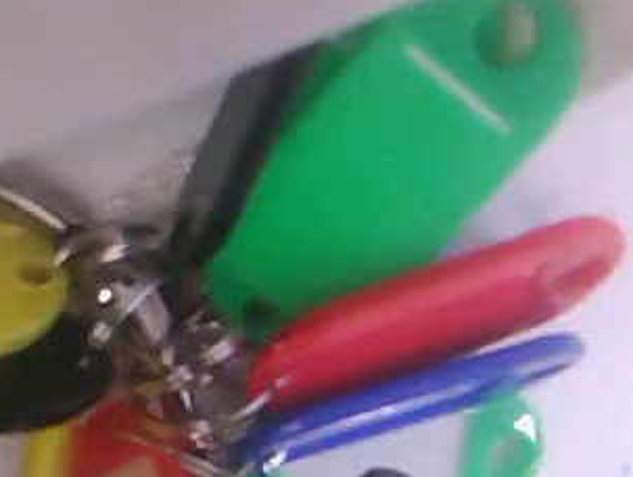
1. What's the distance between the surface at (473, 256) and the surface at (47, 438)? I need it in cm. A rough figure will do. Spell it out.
Five centimetres.
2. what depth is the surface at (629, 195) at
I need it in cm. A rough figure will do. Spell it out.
Fourteen centimetres.
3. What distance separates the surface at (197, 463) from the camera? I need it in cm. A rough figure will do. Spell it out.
Twelve centimetres.
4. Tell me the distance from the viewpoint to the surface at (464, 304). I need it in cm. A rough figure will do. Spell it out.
Twelve centimetres.
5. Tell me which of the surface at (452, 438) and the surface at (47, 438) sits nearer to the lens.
The surface at (47, 438).
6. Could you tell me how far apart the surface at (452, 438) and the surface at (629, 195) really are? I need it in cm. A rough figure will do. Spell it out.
Four centimetres.
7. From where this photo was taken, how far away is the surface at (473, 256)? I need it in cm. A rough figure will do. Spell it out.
Twelve centimetres.
